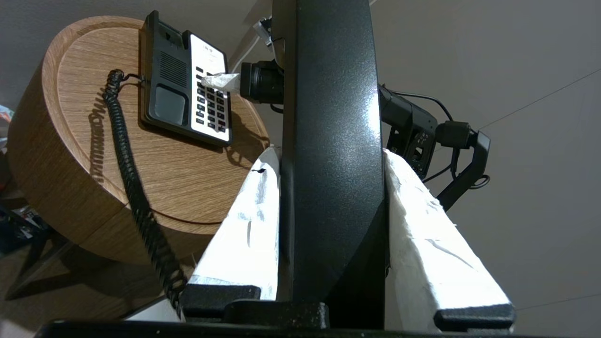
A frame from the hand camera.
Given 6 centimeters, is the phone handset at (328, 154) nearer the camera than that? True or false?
false
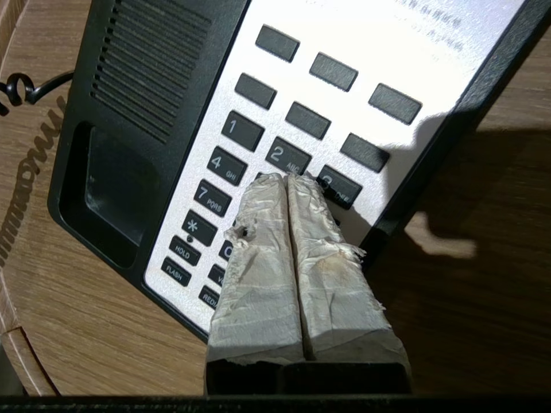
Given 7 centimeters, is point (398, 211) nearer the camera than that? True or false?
false
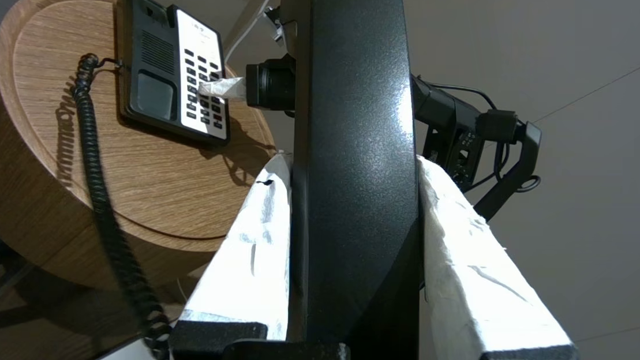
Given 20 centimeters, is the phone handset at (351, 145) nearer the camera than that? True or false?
true
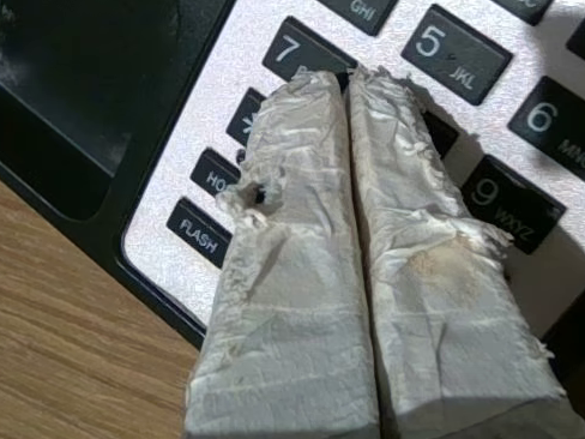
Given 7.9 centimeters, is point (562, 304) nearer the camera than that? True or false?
false
